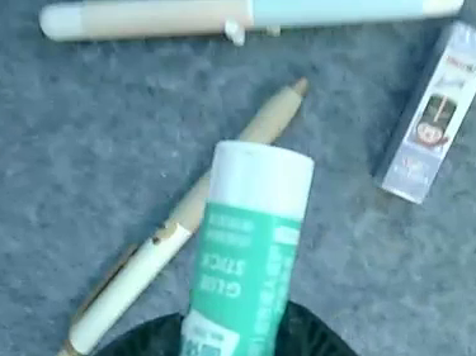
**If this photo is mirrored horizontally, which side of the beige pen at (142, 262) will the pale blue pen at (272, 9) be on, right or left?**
Left

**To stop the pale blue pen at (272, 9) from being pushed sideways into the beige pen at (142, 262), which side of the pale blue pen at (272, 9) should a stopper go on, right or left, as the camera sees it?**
Left

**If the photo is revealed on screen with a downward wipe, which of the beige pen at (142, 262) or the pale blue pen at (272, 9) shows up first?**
The pale blue pen

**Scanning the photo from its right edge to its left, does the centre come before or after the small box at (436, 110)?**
After

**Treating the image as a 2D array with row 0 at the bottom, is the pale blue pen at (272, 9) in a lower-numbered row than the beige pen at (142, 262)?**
No

